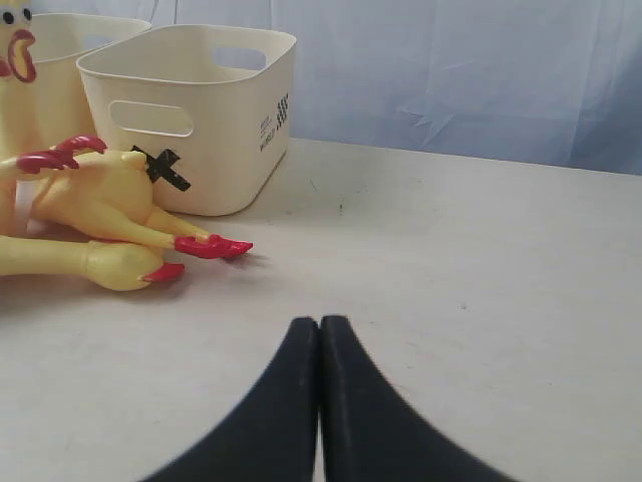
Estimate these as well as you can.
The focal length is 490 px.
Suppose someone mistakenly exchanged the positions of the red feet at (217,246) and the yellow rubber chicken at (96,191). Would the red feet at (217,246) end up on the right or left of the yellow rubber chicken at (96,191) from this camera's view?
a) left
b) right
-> a
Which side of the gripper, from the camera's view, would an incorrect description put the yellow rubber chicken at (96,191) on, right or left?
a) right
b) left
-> a
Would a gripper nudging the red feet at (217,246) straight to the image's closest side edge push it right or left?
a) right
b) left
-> b
